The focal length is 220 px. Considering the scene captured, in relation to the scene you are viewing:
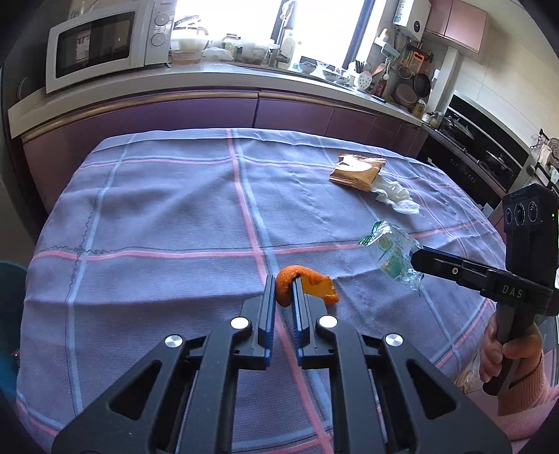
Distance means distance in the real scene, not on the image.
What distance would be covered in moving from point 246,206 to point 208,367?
0.594ft

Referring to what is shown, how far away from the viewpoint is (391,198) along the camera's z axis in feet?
1.01

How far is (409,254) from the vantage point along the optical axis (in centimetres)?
16.1

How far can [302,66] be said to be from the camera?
1.04 meters

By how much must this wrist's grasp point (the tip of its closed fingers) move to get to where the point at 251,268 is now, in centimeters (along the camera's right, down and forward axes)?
(-2.5, 0.0, 4.4)

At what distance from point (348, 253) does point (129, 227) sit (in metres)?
0.22

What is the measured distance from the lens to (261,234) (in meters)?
0.20

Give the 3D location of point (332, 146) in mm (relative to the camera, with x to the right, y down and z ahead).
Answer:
(97, -153, 389)

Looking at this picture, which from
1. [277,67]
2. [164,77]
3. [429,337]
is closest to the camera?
[429,337]

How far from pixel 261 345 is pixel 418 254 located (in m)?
0.14

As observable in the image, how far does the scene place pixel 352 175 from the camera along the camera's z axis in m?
0.30

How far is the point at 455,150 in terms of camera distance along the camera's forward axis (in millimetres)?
1095

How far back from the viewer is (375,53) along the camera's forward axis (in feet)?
3.80

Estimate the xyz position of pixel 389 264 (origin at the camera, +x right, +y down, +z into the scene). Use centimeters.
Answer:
(9.1, 3.2, 16.4)

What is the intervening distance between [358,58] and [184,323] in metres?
1.94

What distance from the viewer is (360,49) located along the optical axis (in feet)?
4.00

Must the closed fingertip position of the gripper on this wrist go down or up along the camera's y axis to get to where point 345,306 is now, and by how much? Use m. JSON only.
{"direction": "down", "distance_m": 0.034}

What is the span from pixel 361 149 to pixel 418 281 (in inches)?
13.47

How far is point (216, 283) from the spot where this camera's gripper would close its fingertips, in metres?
0.06

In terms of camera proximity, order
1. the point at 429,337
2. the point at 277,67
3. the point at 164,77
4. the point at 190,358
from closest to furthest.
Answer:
the point at 190,358 → the point at 429,337 → the point at 164,77 → the point at 277,67

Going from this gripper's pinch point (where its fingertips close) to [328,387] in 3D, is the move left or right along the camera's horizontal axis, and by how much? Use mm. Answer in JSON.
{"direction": "right", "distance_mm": 32}

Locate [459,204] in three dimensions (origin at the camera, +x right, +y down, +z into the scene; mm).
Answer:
(440, -52, 396)

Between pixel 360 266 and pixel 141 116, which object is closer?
pixel 360 266

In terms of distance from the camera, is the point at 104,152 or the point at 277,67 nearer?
the point at 104,152

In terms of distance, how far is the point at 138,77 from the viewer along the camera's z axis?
1.080 ft

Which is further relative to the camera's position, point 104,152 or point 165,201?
point 104,152

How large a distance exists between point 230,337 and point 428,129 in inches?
69.42
